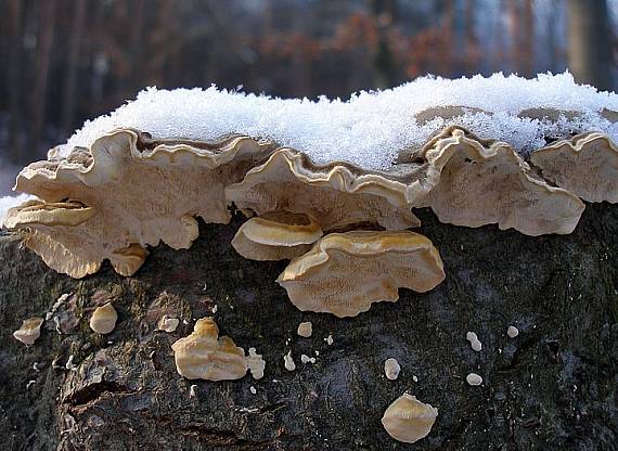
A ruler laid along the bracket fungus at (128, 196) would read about 7.8 centimeters.
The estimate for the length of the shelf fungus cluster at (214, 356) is 2.7 centimeters.
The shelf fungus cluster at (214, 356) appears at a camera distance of 26.4 centimeters.
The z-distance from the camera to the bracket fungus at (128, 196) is 26.1 centimeters.
